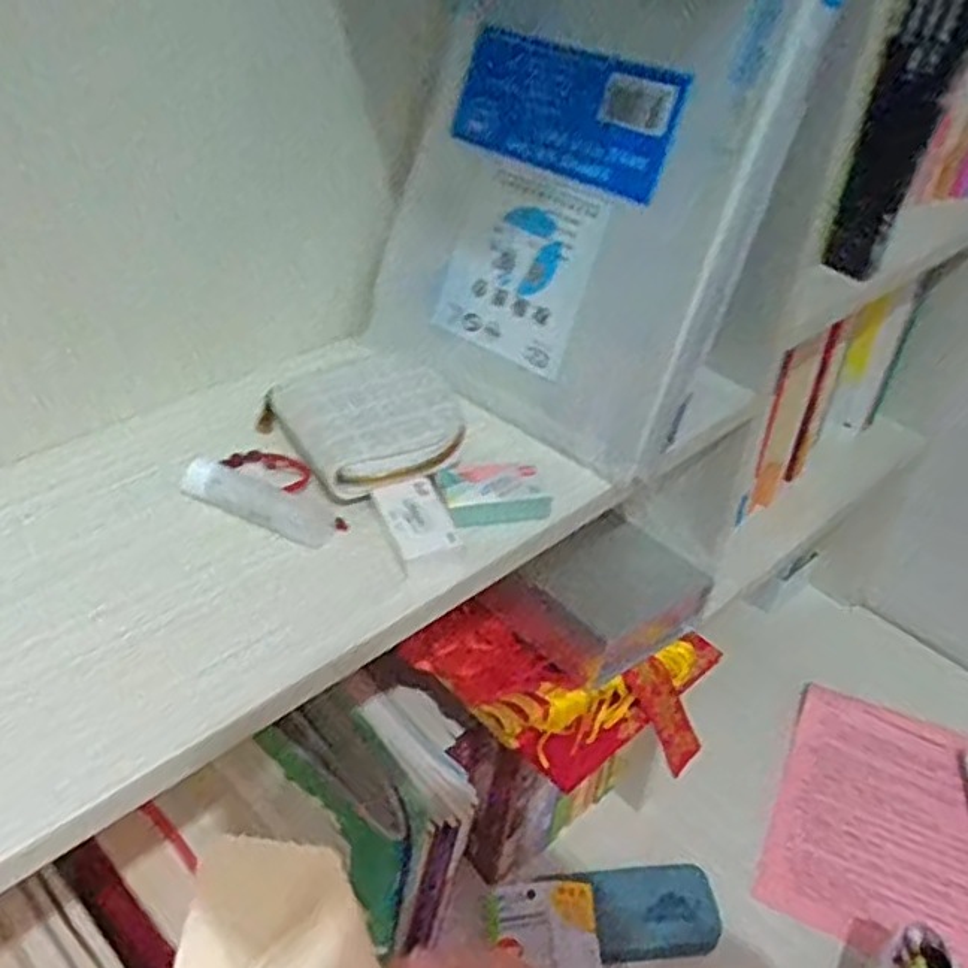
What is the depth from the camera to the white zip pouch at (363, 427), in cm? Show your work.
Edge pixels: (293, 450), (448, 385)
True span parallel to the image plane ~ 9.3 cm
Span in the image = sqrt((448 - 293)**2 + (450 - 385)**2) = 168 px
Focal length ~ 890 px
Distance = focal length * true span / span in the image = 890 * 9.3 / 168 = 49.3 cm
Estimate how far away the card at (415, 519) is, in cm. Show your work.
Edge pixels: (397, 482), (434, 554)
True span parallel to the image plane ~ 4.0 cm
Span in the image = sqrt((434 - 397)**2 + (554 - 482)**2) = 81 px
Distance = focal length * true span / span in the image = 890 * 4.0 / 81 = 44.0 cm
